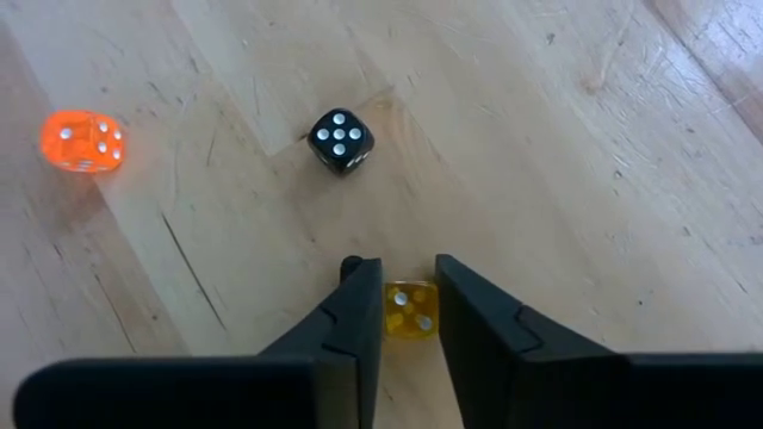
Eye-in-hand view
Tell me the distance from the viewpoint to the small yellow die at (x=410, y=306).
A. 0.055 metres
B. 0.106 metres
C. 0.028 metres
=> B
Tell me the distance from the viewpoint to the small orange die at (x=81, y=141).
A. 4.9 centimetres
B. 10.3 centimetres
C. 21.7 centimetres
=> B
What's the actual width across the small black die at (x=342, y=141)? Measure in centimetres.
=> 1.6 centimetres.
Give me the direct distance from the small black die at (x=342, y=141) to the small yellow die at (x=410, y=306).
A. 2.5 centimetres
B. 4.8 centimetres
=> B
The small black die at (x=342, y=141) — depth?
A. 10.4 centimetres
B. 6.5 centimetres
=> A
